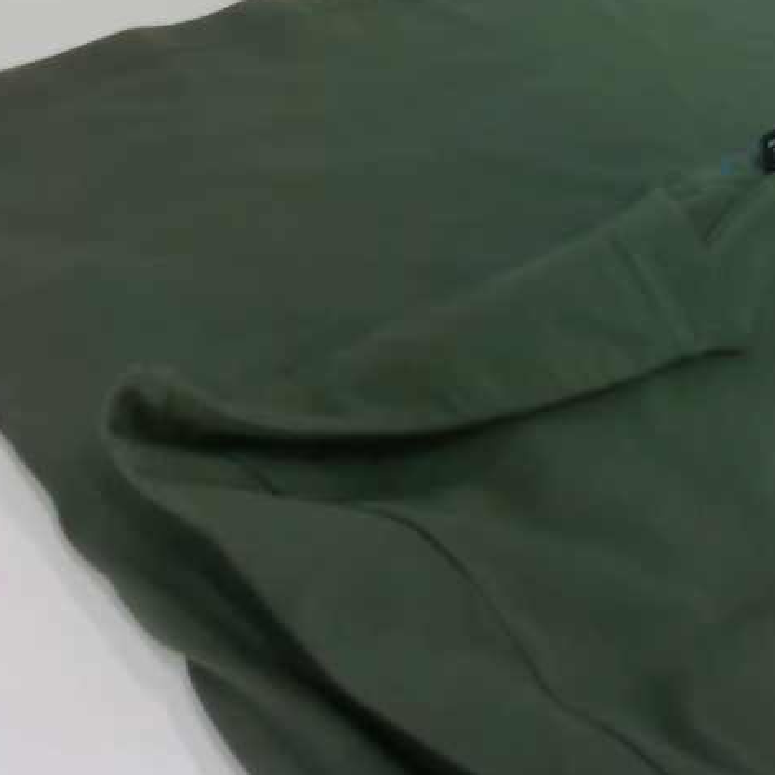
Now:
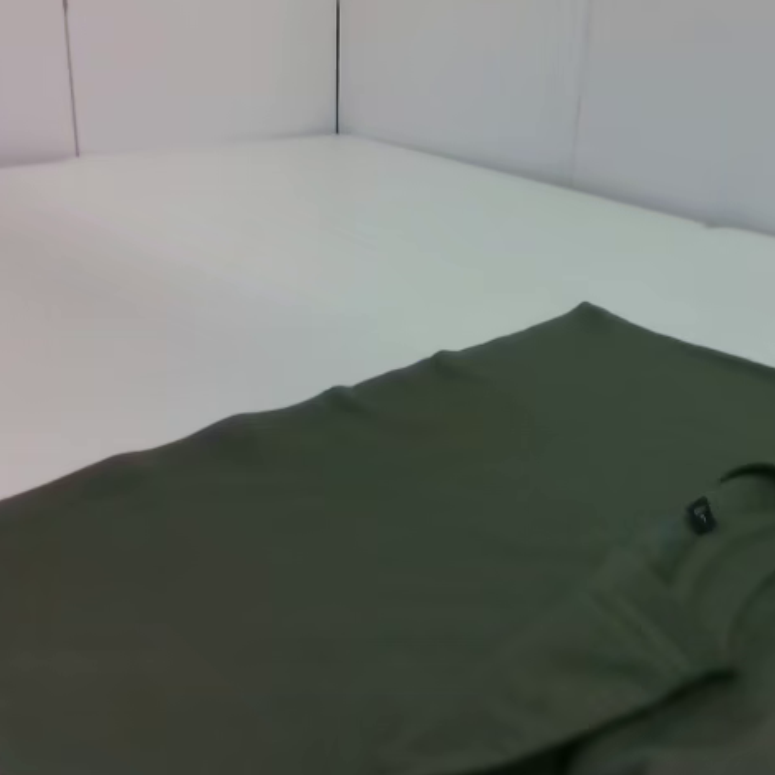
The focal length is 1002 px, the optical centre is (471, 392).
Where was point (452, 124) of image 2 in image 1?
out of view
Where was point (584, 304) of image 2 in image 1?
out of view
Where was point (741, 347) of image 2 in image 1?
out of view
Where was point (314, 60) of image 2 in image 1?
out of view
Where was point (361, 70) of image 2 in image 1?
out of view
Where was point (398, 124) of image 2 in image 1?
out of view
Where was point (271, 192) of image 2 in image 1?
out of view
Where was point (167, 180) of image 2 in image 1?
out of view
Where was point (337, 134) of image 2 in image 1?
out of view
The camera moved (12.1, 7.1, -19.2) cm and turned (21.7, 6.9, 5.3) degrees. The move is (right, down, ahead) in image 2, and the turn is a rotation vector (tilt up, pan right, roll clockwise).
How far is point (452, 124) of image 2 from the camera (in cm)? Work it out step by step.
Same point in image 1: out of view, so can't triangulate
Estimated depth ≈ 126.0 cm
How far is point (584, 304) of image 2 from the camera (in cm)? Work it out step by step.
Same point in image 1: out of view, so can't triangulate
Estimated depth ≈ 75.3 cm
